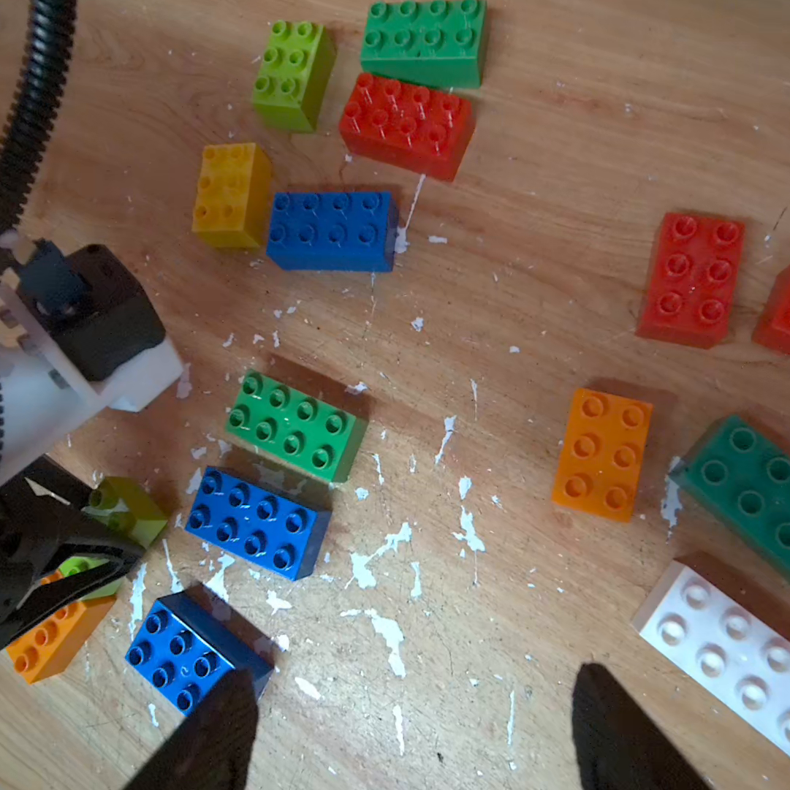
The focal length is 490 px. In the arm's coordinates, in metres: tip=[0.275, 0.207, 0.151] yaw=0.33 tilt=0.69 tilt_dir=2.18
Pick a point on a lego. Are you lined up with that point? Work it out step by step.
Lego: at (294, 427)
Spot straight below the gripper: (488, 593)
Gap right in the image: about -0.090 m
Gap up in the image: about 0.072 m
Image right, in the arm's axes = (cos(yaw), sin(yaw)) = (cos(0.33), sin(0.33)) = (0.946, 0.324)
Image up, in the arm's axes = (-sin(yaw), cos(yaw)) = (-0.324, 0.946)
Move = gap right * image right + gap up * image up = -0.090 * (0.946, 0.324) + 0.072 * (-0.324, 0.946) = (-0.108, 0.039) m
Goal = tip + move = (0.275, 0.207) + (-0.108, 0.039) = (0.167, 0.246) m
Distance to move = sqrt((-0.108)^2 + 0.039^2) = 0.115 m
Lined up (within 0.02 m)? 0.115 >= 0.02, so no
